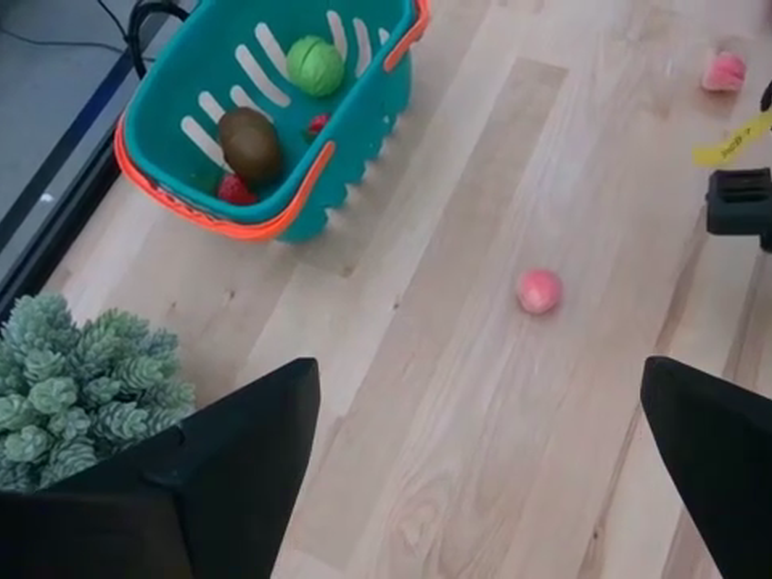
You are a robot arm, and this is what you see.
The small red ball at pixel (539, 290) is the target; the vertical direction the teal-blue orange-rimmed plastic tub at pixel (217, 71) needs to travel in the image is down.
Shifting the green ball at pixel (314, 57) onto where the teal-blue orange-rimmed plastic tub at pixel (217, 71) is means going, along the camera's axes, 7.5 cm to the left, 2.0 cm down and 1.8 cm back.
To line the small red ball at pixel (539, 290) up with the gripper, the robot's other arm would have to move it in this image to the left.
